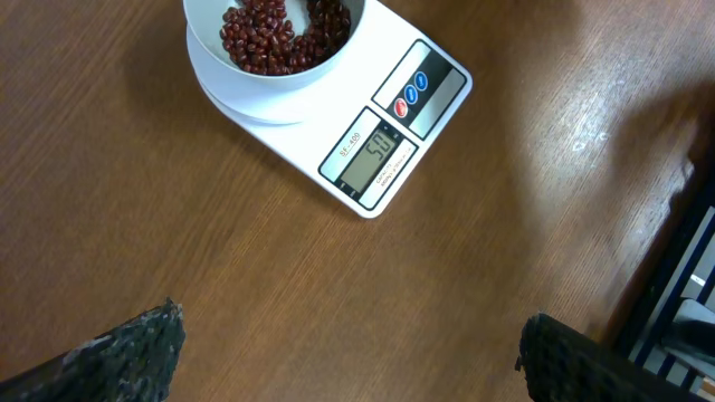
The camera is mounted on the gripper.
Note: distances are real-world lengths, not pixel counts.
distance the spot at 96,39 to the spot at 245,249 - 229 mm.
distance camera to the spot at 677,337 - 284 mm.
the spot at 397,102 z distance from camera - 299 mm.
the spot at 397,102 to the spot at 546,84 dist - 143 mm.
camera depth of the spot at 670,298 - 294 mm.
